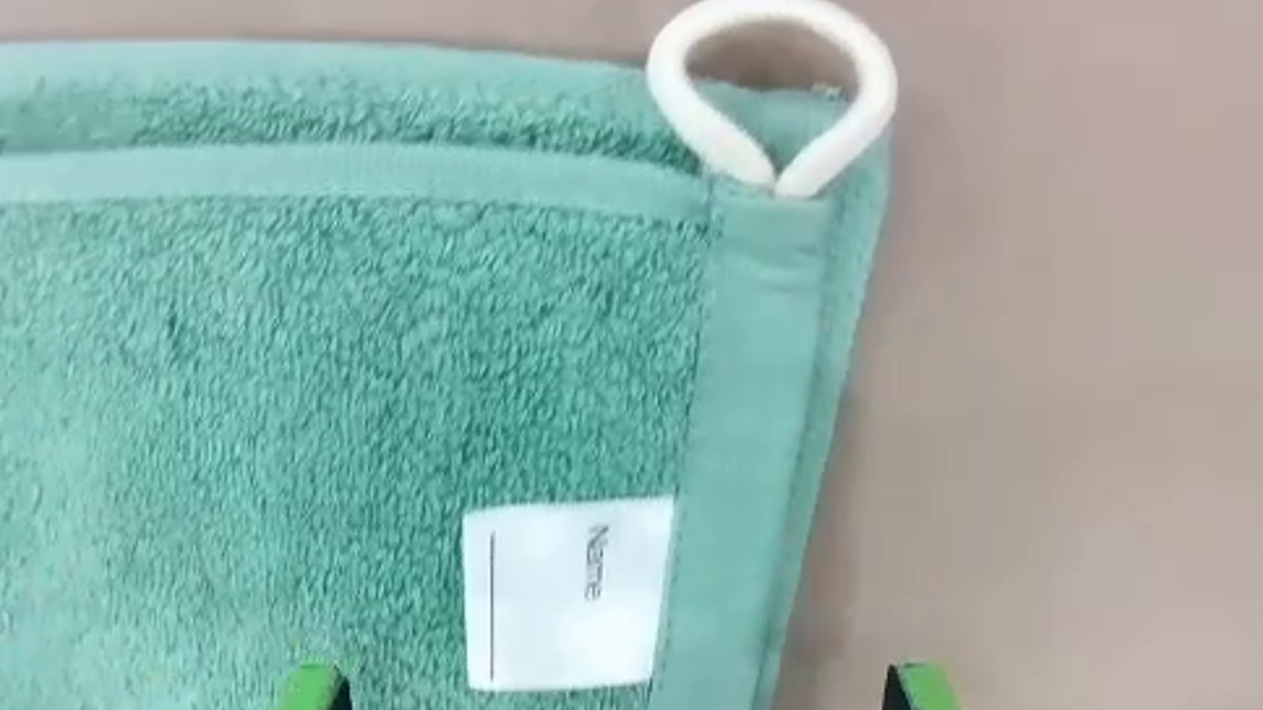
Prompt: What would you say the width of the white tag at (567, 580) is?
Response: 3.2 cm

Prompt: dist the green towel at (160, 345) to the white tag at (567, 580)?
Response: 7.4 cm

